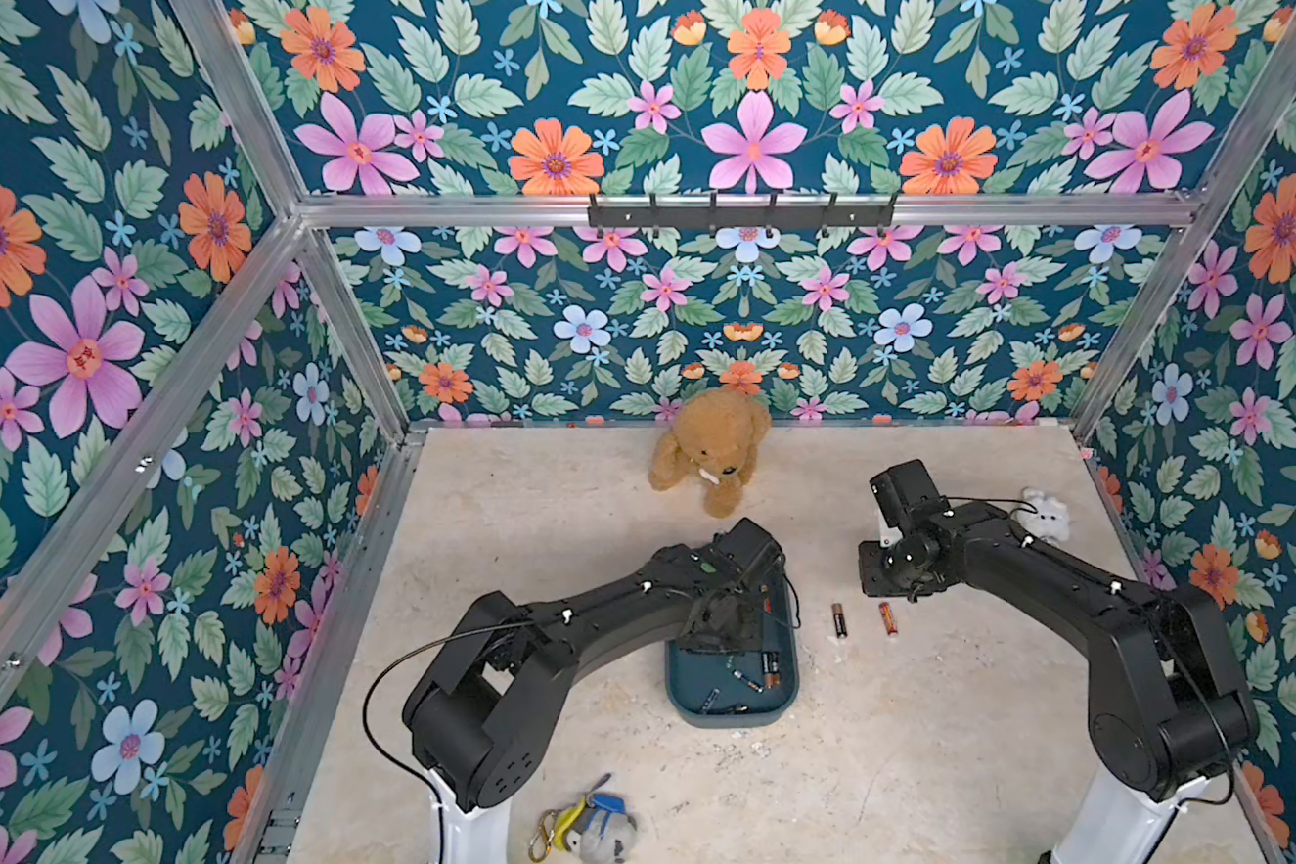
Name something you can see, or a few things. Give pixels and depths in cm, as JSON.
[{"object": "brown teddy bear", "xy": [713, 440], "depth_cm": 97.8}]
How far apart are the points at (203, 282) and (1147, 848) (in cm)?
109.3
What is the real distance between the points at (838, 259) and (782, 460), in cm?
33.0
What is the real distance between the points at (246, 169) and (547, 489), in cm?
56.8
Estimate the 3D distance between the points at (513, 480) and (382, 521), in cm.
21.4
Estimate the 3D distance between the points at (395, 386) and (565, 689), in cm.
88.2
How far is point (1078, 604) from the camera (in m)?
0.547
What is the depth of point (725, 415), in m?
0.976
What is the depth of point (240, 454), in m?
0.884
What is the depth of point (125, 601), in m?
0.711
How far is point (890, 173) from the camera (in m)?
0.931
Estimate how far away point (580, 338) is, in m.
1.128
